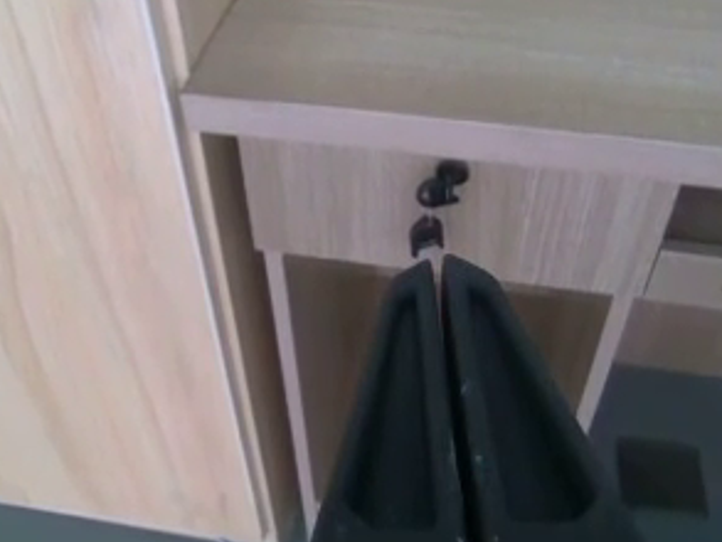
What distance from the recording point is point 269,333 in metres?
0.750

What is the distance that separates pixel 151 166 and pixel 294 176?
0.098 m

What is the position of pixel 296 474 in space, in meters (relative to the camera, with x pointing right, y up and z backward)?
(-0.075, -0.243, -0.936)

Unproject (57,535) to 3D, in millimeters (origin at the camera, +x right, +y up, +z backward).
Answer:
(-380, -334, -985)

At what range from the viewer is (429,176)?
21.22 inches

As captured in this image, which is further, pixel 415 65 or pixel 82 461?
pixel 82 461

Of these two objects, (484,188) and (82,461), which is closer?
(484,188)

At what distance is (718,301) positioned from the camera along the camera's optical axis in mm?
584

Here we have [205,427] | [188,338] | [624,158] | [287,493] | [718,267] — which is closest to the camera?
[624,158]

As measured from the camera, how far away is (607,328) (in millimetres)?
635

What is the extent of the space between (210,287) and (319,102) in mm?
195

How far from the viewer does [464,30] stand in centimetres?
56.8

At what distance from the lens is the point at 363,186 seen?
55.5 centimetres

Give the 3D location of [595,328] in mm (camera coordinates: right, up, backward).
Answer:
(193, -49, -659)

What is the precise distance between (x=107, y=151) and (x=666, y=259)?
15.55 inches

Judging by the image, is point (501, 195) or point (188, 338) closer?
point (501, 195)

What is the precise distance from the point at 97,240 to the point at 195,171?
0.354 feet

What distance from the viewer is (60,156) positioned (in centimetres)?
55.7

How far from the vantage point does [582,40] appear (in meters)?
0.561

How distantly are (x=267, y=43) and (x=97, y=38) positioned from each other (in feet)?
0.380

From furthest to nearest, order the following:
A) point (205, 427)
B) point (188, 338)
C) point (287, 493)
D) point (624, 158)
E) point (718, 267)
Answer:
point (287, 493) > point (205, 427) > point (188, 338) > point (718, 267) > point (624, 158)

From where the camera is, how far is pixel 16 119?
1.775 feet

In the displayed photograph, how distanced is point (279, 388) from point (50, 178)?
0.332m
